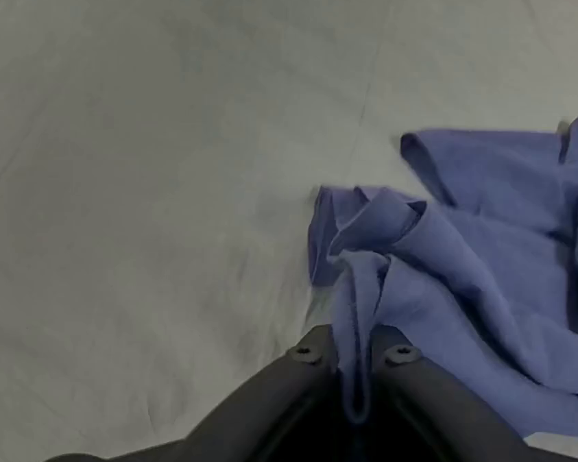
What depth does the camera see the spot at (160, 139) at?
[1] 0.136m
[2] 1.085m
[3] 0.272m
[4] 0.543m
3
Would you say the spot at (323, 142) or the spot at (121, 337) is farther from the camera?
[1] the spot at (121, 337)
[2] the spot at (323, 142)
2
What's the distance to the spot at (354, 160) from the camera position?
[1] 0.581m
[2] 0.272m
2
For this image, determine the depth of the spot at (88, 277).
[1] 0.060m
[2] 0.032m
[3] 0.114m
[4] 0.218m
4
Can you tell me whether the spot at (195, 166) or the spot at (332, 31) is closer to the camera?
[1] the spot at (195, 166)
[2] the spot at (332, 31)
1
